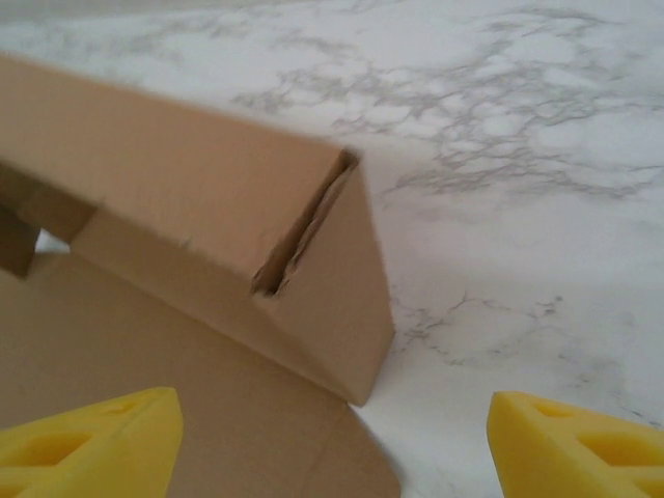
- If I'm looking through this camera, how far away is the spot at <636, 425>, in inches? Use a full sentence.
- In this image, the depth of the spot at <636, 425> is roughly 2.8 in.
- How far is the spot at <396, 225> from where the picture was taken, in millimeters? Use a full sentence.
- The spot at <396, 225> is at a depth of 293 mm.
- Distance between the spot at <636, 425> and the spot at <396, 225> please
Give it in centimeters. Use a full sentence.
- The spot at <396, 225> lies at a distance from the spot at <636, 425> of about 22.7 cm.
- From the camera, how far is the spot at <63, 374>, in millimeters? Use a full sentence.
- The z-distance from the camera to the spot at <63, 374> is 279 mm.
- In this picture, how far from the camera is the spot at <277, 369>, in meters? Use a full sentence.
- The depth of the spot at <277, 369> is 0.252 m.
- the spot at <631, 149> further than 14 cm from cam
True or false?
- true
